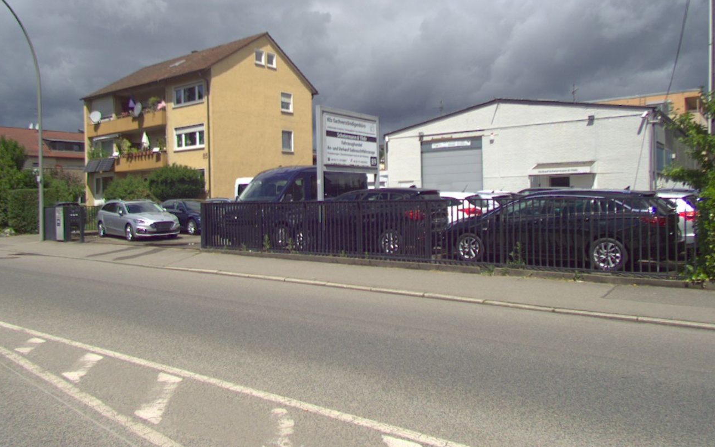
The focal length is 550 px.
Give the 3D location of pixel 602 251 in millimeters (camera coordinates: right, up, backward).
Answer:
(4460, -489, -10525)

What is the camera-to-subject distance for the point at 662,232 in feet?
30.3

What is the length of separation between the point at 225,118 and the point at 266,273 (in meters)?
24.1

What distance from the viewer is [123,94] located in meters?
38.1

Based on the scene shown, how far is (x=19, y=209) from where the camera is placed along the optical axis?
24.0 meters

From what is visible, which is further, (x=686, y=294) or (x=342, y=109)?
(x=342, y=109)

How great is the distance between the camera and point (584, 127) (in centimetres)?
2923

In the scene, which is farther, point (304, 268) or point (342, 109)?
point (342, 109)

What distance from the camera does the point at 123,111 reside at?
125ft

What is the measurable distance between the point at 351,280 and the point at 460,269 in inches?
86.5

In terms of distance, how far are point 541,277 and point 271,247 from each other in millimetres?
6731

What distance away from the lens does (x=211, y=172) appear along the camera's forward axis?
32938 mm

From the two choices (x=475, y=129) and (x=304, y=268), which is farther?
(x=475, y=129)

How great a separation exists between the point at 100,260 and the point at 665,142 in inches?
1116

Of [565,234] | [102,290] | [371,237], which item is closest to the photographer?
[102,290]

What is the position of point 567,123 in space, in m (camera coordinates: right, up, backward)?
(10.96, 5.15, -29.73)

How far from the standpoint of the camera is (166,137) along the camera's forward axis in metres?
35.3

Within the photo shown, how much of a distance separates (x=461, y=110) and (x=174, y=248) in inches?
826

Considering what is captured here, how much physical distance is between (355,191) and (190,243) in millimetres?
7692

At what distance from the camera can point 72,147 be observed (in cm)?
6467

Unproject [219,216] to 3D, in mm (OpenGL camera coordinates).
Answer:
(-3817, 185, -15088)

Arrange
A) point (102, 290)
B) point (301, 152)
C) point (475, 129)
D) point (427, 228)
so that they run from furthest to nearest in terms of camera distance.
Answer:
point (301, 152) → point (475, 129) → point (427, 228) → point (102, 290)

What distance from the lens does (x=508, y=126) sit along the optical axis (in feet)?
103
